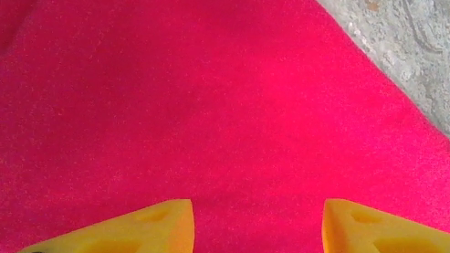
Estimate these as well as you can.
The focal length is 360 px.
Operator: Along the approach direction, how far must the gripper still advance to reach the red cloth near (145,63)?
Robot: 0.04 metres
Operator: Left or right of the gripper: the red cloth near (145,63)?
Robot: left
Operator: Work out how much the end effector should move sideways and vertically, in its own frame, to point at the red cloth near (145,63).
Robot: left 0.04 metres / up 0.03 metres
